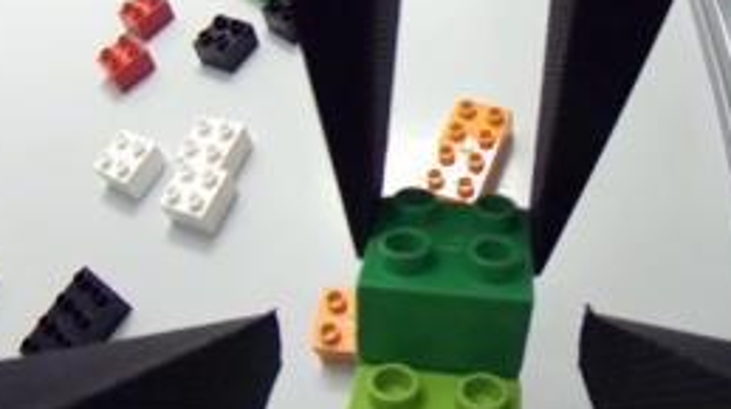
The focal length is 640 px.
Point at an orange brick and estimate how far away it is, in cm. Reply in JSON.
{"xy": [331, 334], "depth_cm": 27.9}
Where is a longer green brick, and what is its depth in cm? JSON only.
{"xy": [444, 297], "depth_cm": 10.7}
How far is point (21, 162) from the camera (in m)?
0.39
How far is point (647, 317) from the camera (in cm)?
28.7
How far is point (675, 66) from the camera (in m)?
0.38
